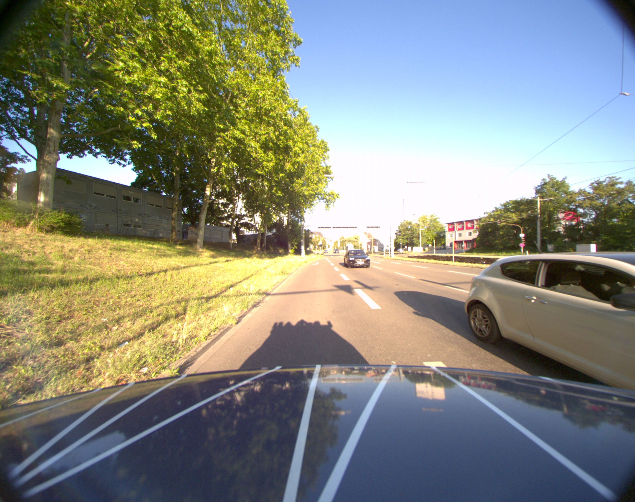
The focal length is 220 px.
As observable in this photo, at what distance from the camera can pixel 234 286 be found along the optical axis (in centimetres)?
968

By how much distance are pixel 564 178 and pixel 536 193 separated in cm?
461

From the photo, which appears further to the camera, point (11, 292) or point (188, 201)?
point (188, 201)

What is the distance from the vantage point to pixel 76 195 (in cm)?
2058

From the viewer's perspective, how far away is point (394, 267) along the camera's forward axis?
65.6ft

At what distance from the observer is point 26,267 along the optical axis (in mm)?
6319

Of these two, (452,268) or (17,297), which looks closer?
(17,297)

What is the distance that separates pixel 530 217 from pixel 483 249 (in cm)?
1158

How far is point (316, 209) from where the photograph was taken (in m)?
27.9

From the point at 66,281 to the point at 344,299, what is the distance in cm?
809

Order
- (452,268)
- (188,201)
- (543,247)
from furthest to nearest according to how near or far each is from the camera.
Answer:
(543,247)
(188,201)
(452,268)

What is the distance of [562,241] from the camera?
38.9 meters

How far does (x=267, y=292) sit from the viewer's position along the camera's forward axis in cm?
879

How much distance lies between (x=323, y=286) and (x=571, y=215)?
4754cm

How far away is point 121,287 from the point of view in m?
6.55

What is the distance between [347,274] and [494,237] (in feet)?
195

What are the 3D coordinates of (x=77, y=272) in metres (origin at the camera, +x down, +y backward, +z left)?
(0.60, -7.02, 7.59)

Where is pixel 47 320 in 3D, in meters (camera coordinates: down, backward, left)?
(1.26, -4.21, 5.13)

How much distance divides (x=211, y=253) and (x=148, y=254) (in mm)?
6921

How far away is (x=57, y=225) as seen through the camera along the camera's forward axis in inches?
373

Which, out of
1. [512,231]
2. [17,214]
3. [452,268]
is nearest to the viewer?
[17,214]

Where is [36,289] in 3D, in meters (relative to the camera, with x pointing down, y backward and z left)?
(0.83, -5.13, 6.50)
